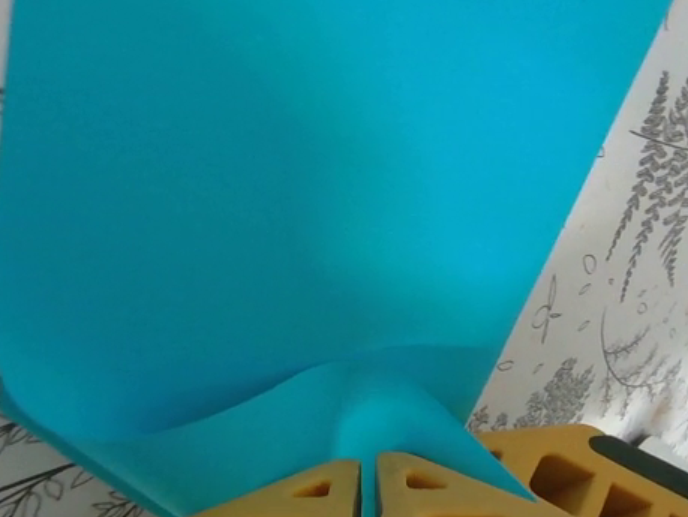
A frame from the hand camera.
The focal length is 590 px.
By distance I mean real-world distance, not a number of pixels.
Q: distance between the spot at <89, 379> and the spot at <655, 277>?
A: about 18.1 centimetres
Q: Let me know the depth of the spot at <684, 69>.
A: about 14.3 centimetres
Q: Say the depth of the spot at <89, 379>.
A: about 6.9 centimetres
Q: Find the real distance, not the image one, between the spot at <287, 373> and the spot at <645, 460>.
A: about 7.6 centimetres
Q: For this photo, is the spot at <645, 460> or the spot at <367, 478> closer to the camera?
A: the spot at <367, 478>
